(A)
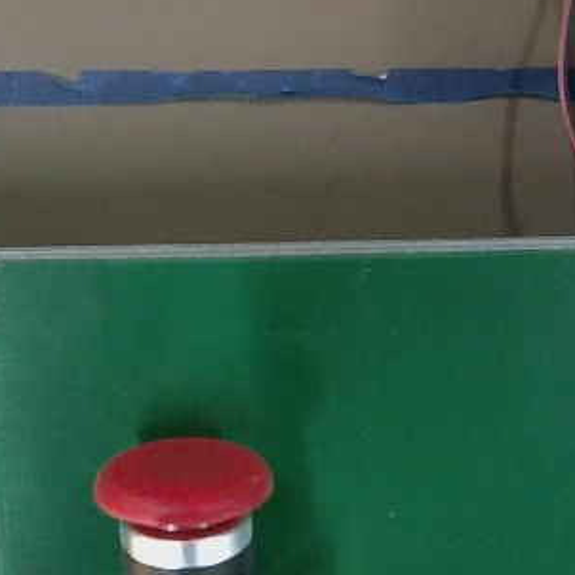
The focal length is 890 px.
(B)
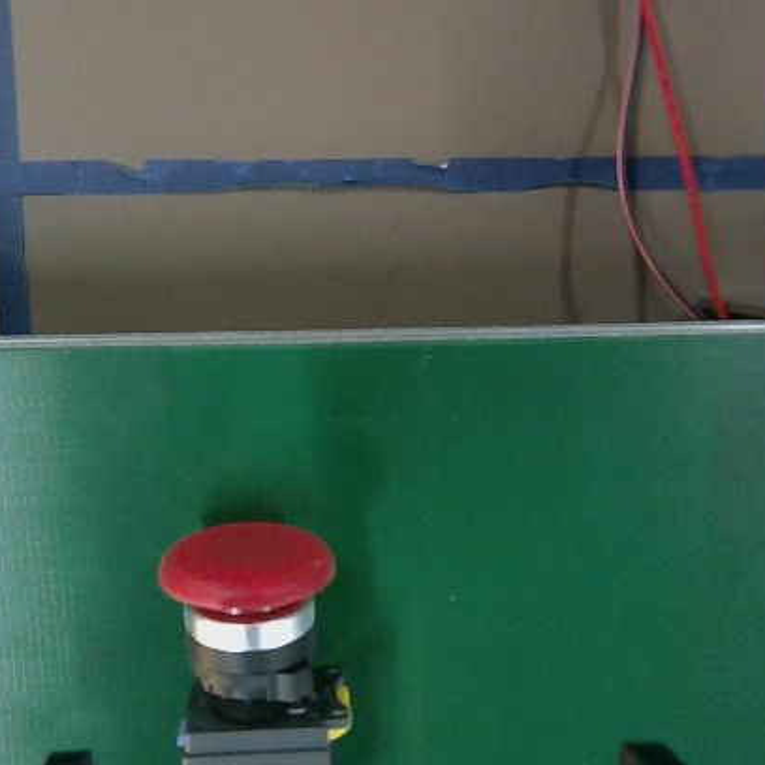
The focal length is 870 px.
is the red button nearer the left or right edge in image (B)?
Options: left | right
left
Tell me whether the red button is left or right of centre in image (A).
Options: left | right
left
